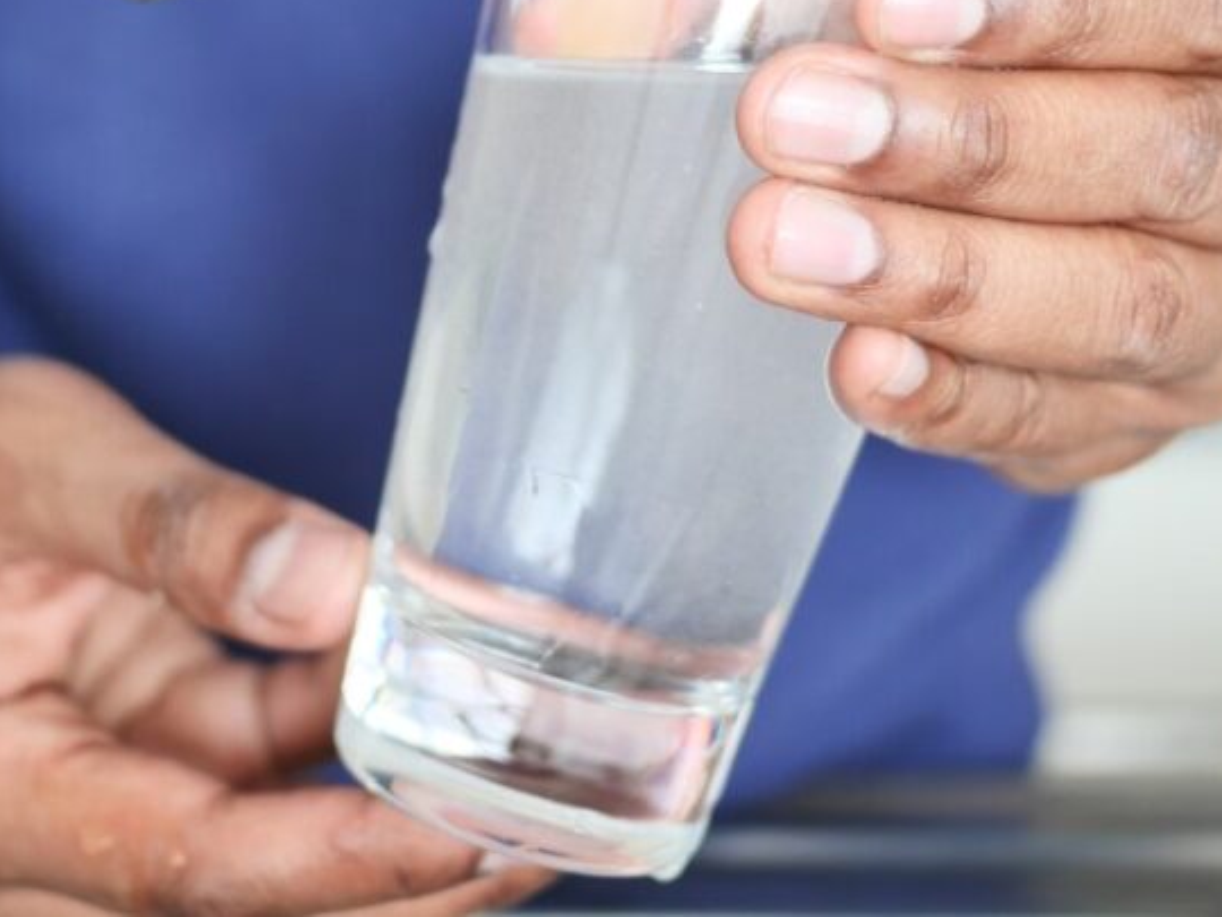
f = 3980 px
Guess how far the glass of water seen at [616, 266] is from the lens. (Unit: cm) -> approximately 49.4 centimetres
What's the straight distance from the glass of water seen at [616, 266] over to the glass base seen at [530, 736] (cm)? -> approximately 6.3 centimetres
